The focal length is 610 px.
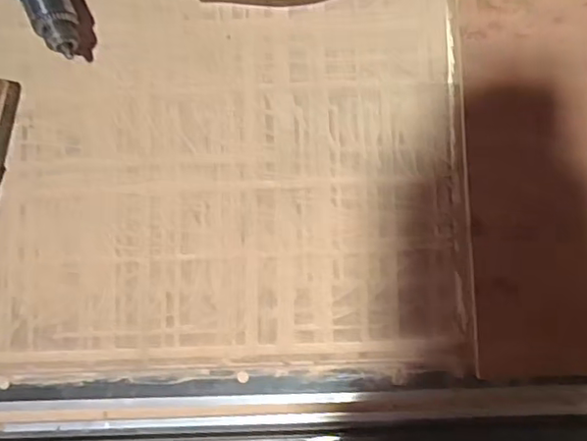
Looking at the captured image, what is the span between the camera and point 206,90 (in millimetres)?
629

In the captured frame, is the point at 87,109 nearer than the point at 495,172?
No

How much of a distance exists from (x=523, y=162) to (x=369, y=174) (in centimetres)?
14.9

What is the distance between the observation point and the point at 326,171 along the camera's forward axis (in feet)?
1.982

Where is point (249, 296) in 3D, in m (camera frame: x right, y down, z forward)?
(-0.038, 0.073, 0.604)

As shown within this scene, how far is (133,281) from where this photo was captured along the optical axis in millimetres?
622

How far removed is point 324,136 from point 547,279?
10.06 inches

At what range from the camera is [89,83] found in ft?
2.127

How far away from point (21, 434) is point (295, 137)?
412mm

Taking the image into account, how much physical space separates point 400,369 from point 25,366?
1.184 feet

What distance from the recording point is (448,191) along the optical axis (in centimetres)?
58.0

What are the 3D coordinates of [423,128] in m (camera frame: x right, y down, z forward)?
(0.131, -0.091, 0.592)

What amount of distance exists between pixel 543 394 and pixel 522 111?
27.8cm

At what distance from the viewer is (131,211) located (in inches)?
24.66

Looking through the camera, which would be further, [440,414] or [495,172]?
[440,414]

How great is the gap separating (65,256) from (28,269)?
1.45 inches

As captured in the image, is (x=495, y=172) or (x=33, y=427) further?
(x=33, y=427)

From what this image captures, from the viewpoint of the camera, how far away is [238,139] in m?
0.625

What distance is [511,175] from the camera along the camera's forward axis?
21.57 inches

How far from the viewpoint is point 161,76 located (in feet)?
2.086

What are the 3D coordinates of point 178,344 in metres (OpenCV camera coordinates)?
(-0.106, 0.120, 0.614)
